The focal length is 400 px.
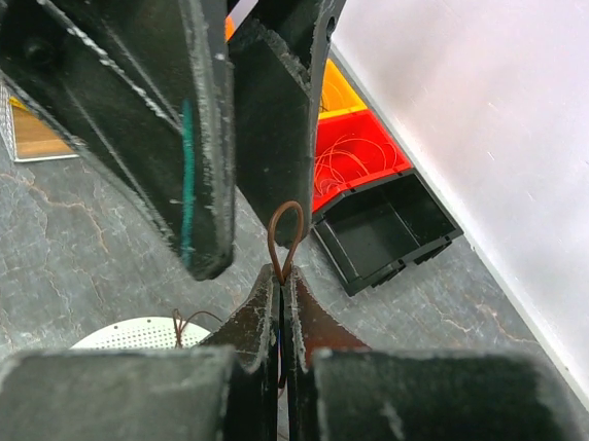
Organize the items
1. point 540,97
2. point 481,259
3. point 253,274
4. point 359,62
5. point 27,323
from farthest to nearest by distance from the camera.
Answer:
point 359,62 → point 481,259 → point 540,97 → point 253,274 → point 27,323

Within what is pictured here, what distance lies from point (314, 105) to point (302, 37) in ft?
0.076

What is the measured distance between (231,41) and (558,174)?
55.6 centimetres

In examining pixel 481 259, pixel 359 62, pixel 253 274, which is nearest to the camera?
pixel 253 274

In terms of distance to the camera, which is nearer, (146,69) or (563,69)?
(146,69)

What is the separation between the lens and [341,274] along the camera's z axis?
0.518 meters

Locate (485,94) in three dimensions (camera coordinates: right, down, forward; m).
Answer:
(0.290, -0.192, 0.615)

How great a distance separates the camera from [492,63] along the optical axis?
593mm

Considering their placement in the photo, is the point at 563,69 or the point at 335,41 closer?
the point at 563,69

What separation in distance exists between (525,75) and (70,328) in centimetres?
65.6

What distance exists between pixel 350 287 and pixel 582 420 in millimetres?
372

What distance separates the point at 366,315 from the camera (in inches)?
20.98

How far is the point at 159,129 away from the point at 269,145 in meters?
0.055

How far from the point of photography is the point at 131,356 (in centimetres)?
3.4

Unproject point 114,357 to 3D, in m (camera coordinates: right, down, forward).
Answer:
(-0.015, 0.012, 0.033)

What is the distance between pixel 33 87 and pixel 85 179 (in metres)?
0.465

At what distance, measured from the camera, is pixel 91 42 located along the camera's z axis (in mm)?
94

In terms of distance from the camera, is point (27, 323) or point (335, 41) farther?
point (335, 41)

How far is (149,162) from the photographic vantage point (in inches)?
3.96

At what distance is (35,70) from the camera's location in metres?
0.104

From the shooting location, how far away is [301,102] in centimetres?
14.0

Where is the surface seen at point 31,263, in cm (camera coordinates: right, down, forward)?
(-29.6, 4.9, 44.3)

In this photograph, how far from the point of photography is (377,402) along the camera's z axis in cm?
3.1
